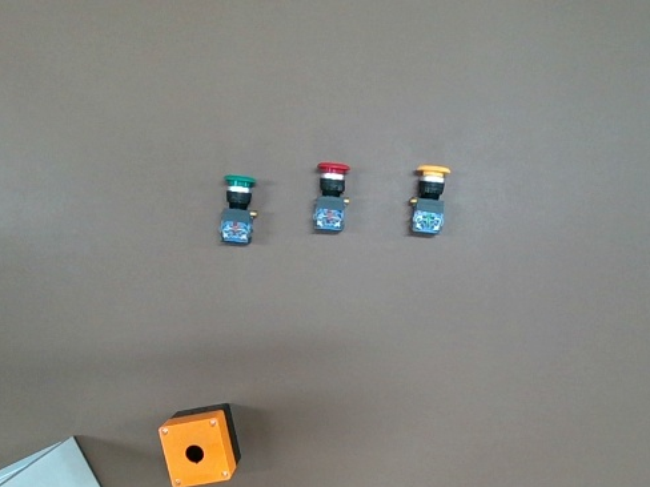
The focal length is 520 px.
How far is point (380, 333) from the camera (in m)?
0.647
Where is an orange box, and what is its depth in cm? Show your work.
Pixel: (197, 438)
Edge pixels: (192, 410), (207, 483)
Size in pixels = sqrt((207 - 192)**2 + (483 - 410)**2) = 75 px
Physical size ~ 8.9 cm
Distance from the camera = focal length * physical size / size in pixels = 520 * 8.9 / 75 = 61.7 cm
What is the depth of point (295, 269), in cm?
63.9
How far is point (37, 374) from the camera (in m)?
0.660
